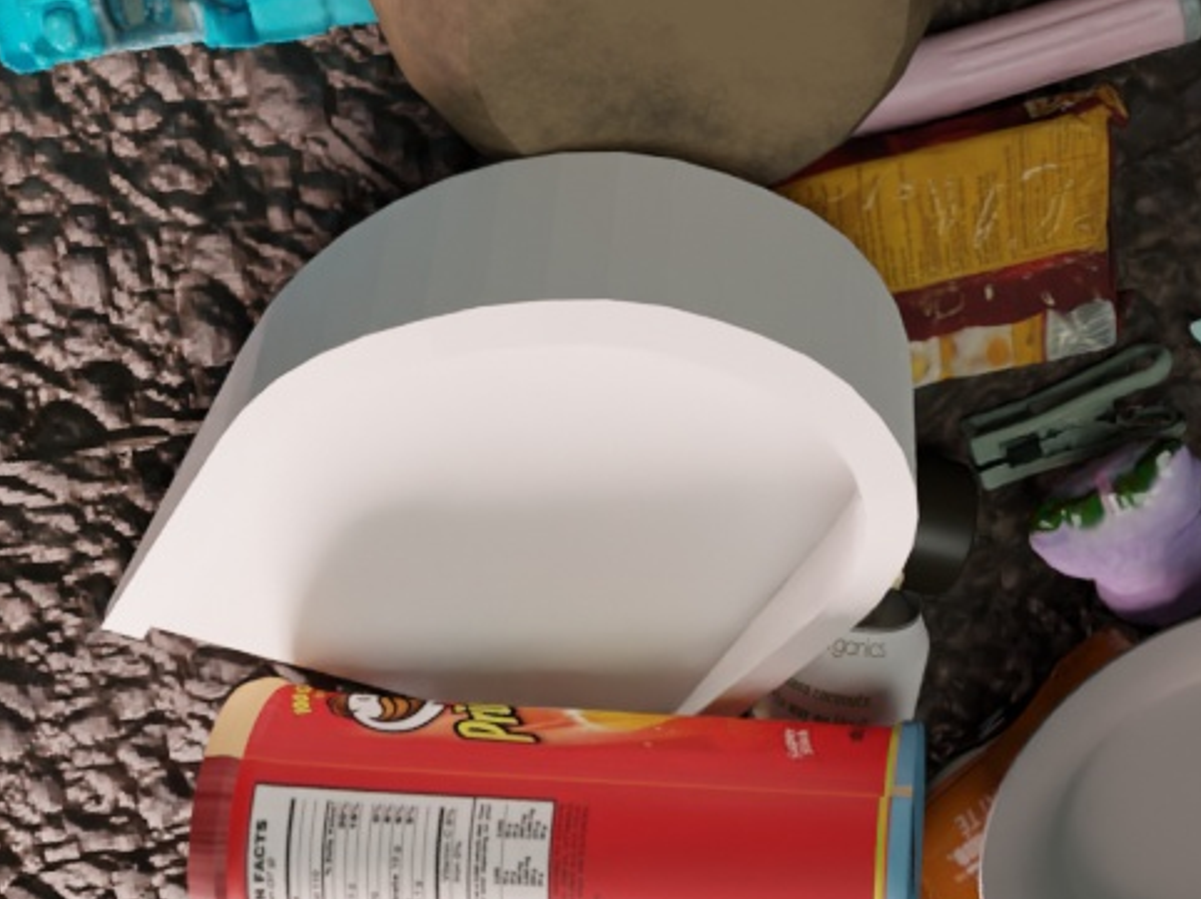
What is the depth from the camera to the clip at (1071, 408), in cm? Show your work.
Edges: (964, 443), (1174, 365)
Real span across the line of sight ≈ 7.5 cm
Apparent span = √((1174 − 964)² + (443 − 365)²) = 224 px
Focal length ≈ 2290 px
Distance from the camera = focal length × real span ÷ apparent span = 2290 × 7.5 ÷ 224 = 76.7 cm
